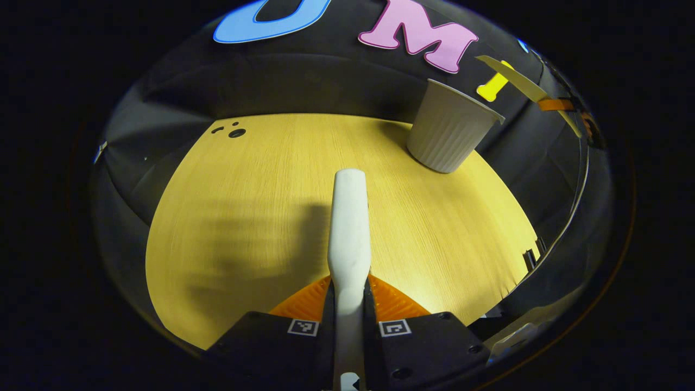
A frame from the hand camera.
Depth comparison between the small broom located at column 348, row 227 and the yellow wood counter located at column 244, row 217: which is farther?
yellow wood counter

At what distance from the camera does the garbage bin located at column 447, row 132 appear? Use millimetres. No need to be exact. Digits only.
308

I need the depth offset of the surface at column 302, row 155 relative to the surface at column 339, row 193, please. Use millimetres. No need to be exact. Digits only.
182

